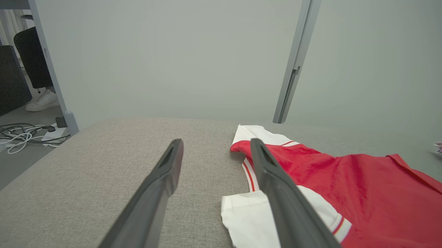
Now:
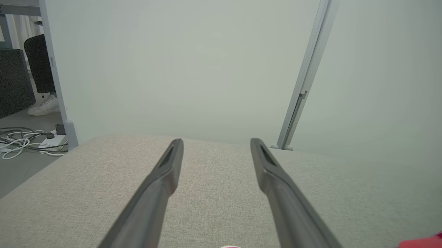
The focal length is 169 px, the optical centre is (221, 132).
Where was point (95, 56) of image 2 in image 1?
[87, 44]
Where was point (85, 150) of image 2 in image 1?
[90, 132]
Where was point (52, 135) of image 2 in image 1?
[53, 128]
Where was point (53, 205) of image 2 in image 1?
[67, 176]
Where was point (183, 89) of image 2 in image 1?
[177, 72]
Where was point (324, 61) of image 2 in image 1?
[316, 34]
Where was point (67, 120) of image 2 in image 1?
[67, 111]
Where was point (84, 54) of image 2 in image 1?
[77, 43]
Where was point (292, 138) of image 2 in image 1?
[289, 112]
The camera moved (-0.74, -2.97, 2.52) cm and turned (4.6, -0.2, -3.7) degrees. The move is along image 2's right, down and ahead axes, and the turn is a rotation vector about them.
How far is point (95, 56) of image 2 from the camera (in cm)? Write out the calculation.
Match in image 1: (87, 44)
Lens distortion: too large to triangulate
Depth by eye ≈ 64.4 cm
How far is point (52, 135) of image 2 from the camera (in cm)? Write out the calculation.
Match in image 1: (53, 128)
Lens distortion: too large to triangulate
Depth by eye ≈ 102.5 cm
